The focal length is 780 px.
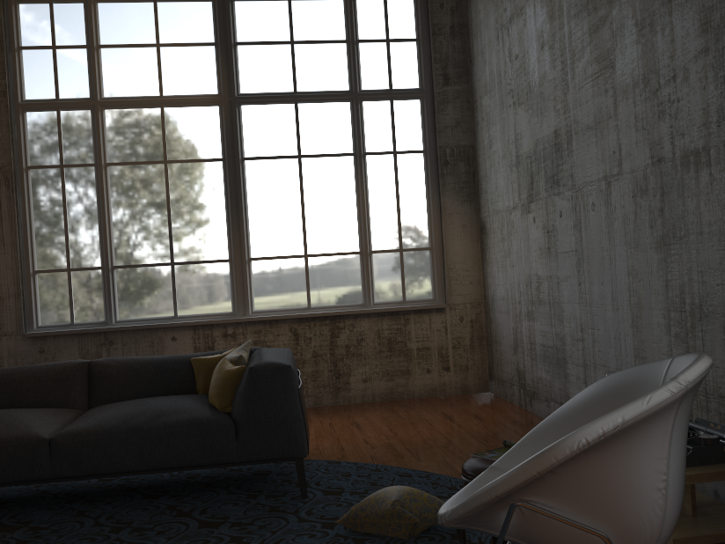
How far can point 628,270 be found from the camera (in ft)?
16.2

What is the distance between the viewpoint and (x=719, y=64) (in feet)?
12.6

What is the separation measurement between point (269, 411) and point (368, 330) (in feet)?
11.8

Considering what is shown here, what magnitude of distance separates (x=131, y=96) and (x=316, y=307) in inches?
112

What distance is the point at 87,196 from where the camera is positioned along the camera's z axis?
7889 mm

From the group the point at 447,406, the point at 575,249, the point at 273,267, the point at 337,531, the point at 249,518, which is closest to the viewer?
the point at 337,531

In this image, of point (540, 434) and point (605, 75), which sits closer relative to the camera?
point (540, 434)

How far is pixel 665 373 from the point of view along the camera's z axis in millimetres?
2355

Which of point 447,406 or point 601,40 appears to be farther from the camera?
point 447,406

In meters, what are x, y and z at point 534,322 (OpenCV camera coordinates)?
(1.50, 0.44, 6.76)

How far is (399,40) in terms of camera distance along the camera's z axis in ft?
27.2

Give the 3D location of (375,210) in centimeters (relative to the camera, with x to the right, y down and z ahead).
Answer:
(14, -65, 825)

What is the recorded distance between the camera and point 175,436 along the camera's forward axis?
4.59 m

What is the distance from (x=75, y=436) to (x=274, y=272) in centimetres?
375

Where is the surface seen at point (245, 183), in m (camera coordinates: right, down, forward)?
(-1.20, -0.91, 8.09)

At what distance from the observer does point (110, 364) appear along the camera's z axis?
5480mm

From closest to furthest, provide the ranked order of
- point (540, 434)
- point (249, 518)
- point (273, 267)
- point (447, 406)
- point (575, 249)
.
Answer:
point (540, 434), point (249, 518), point (575, 249), point (447, 406), point (273, 267)

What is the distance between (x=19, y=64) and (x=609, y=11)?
226 inches

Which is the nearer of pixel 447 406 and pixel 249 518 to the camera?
pixel 249 518

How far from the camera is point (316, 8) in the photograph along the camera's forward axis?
8202 millimetres

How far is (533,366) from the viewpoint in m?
6.85

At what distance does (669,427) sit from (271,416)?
2.98 metres

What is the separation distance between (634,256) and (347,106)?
4.19 meters
